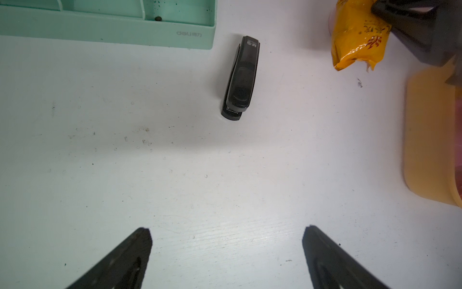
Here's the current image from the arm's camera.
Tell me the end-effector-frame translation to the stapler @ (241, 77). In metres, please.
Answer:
0.016 m to the right, then 0.065 m up, then 0.154 m forward.
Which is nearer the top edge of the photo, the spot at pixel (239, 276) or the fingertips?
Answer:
The fingertips.
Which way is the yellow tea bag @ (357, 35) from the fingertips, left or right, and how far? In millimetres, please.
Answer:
139 mm to the right.
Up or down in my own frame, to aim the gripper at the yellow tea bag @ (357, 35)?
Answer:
Up.
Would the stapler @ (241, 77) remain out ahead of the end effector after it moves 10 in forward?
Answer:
No.
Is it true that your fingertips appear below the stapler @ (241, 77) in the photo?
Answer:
Yes.
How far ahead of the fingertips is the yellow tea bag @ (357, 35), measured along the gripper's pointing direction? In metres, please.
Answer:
0.142 m.
